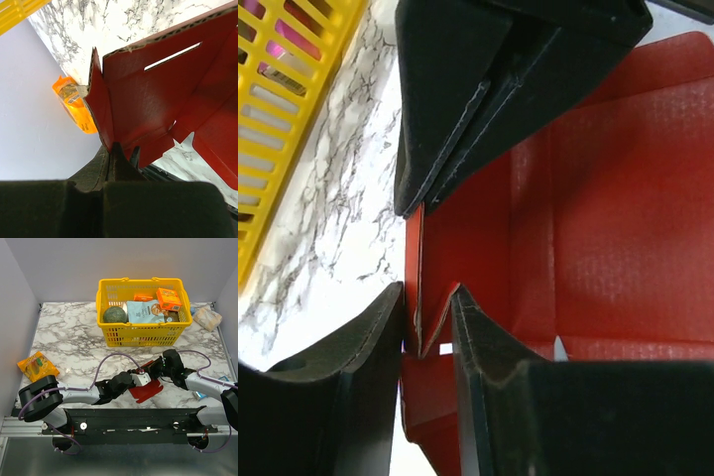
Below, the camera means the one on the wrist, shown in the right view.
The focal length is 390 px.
Q1. Tell me the along-axis distance from the gripper's tips to the paper box at 639,218.
A1. about 4 cm

Q2. Which way should the end effector shift to line up with the paper box at 639,218, left or right?
A2. right

